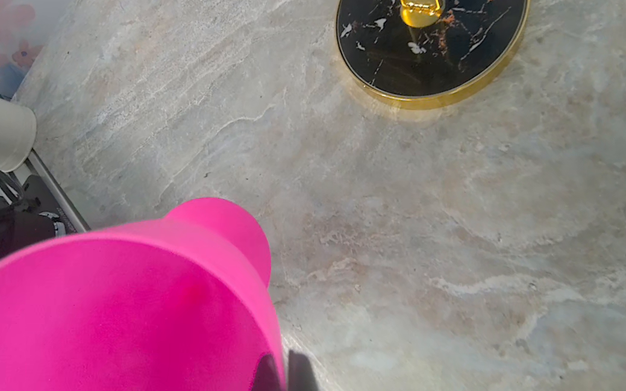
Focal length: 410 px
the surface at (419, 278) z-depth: 0.322 meters
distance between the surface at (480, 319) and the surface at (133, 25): 0.496 meters
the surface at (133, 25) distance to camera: 0.497 meters
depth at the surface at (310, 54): 0.389 meters
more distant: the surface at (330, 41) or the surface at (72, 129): The surface at (72, 129)
